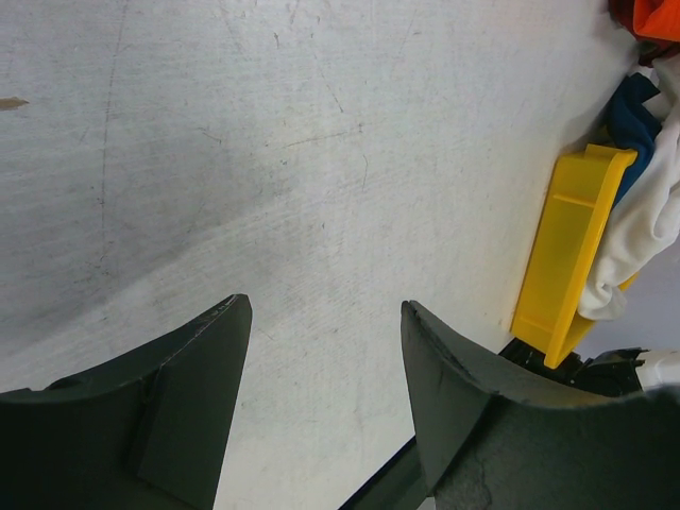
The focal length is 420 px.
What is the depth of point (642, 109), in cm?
44.6
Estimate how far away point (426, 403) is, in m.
0.105
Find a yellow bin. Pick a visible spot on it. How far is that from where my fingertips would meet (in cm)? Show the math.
Where the fingertips would meet: at (323, 308), depth ≈ 14.9 cm
Yellow bin: at (568, 255), depth ≈ 42.9 cm
Forward = object depth - fingertip depth = 42.9 - 14.9 = 28.0 cm
Right of the fingertips ≈ 24.4 cm
Down from the fingertips ≈ -2.2 cm
Straight-line distance = √(forward² + right² + down²) = √(28.0² + 24.4² + (-2.2)²) = 37.2 cm
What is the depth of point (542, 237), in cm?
45.0
